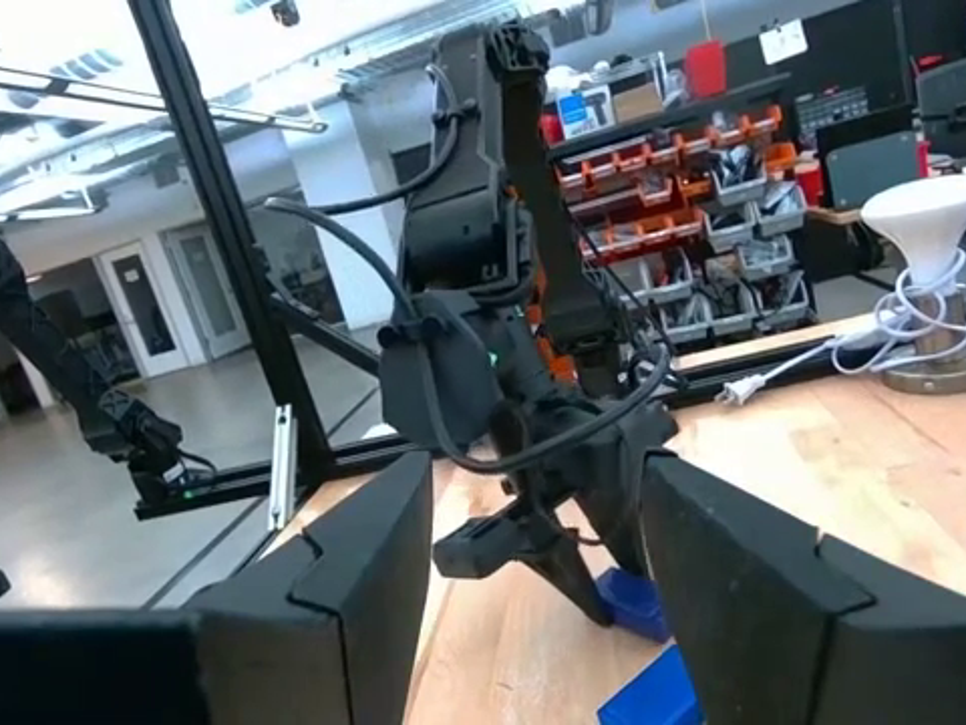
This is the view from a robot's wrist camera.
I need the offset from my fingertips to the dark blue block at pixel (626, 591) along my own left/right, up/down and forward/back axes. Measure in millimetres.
right: 85 mm / down: 213 mm / forward: 231 mm
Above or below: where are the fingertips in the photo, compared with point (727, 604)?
above
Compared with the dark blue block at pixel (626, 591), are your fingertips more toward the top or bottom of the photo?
top
